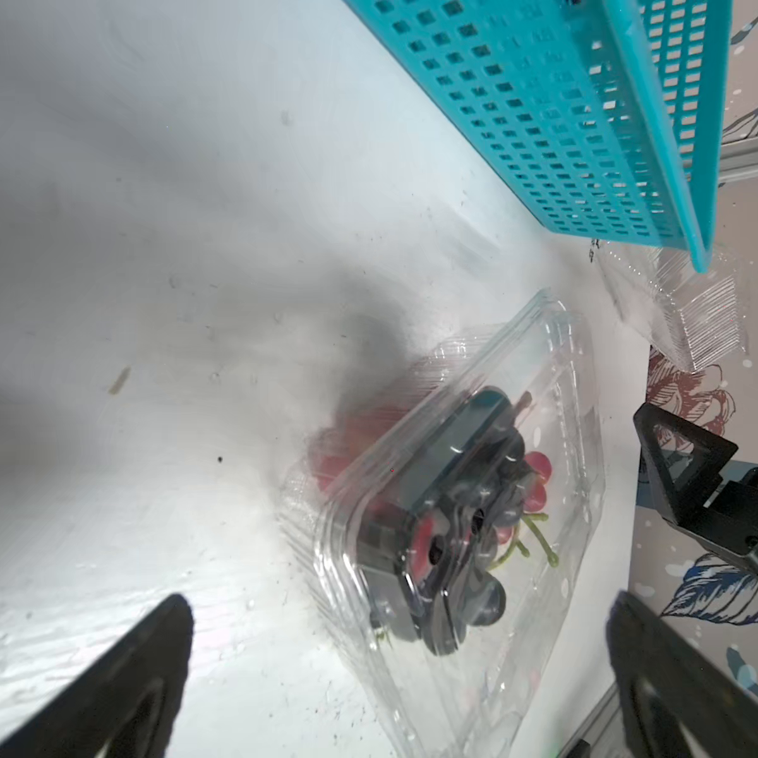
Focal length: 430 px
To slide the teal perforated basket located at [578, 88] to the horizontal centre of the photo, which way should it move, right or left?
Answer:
Left
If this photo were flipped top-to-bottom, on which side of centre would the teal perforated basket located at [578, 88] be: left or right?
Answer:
Right
